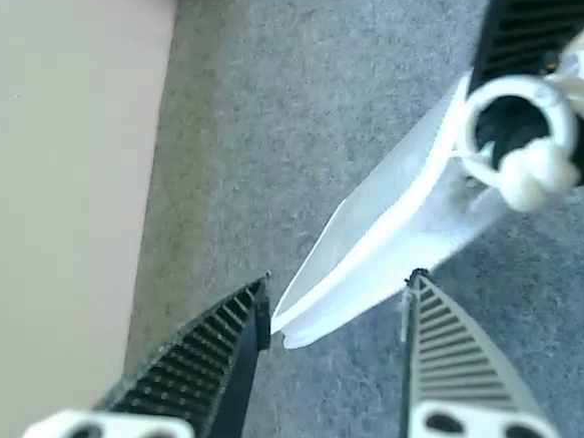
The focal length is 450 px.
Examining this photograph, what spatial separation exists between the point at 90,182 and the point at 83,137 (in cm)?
5.0

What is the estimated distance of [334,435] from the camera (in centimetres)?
33.8

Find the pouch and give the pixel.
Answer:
[378, 234]

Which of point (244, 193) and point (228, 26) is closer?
point (244, 193)

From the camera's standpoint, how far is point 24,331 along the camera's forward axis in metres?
0.45

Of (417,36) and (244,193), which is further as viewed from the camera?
(244,193)

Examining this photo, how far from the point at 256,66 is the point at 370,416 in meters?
0.34

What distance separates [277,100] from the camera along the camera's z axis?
0.43 m

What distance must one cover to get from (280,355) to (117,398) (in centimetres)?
31.0

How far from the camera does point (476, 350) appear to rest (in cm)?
9.4

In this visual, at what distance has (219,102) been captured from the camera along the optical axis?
0.49 m

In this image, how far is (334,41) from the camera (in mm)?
394

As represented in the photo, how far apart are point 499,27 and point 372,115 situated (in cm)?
27.9

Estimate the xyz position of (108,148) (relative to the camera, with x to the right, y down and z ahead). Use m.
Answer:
(-0.212, -0.081, 0.524)

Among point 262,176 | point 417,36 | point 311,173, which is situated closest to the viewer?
point 417,36

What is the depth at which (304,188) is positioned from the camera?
391 millimetres

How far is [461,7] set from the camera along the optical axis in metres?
0.32

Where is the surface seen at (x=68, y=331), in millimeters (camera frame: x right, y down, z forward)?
(-236, 119, 484)
